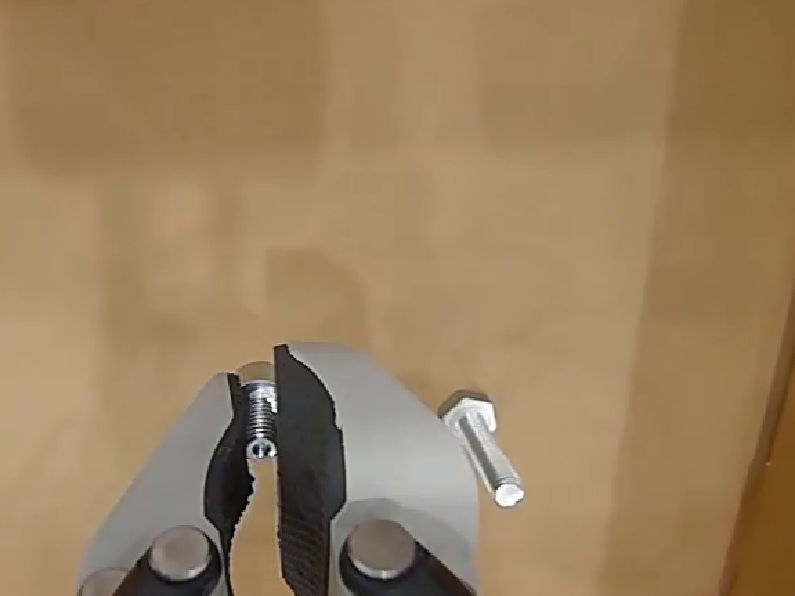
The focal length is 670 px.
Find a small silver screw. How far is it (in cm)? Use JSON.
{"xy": [469, 412], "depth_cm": 17.4}
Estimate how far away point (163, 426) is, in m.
0.18
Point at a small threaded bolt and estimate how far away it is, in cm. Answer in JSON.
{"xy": [267, 427], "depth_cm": 12.5}
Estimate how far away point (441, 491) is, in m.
0.10
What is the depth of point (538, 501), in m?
0.19
